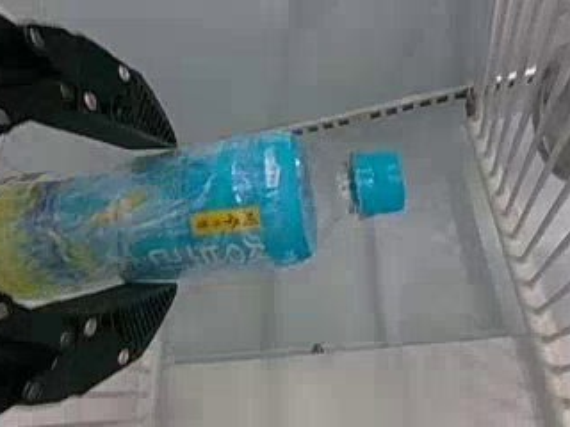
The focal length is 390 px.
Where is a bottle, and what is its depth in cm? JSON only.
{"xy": [234, 203], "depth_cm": 15.1}
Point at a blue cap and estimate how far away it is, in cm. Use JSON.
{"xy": [378, 189], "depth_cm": 14.9}
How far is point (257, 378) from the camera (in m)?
0.292
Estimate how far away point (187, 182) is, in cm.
15.7
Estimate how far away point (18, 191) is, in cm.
17.9
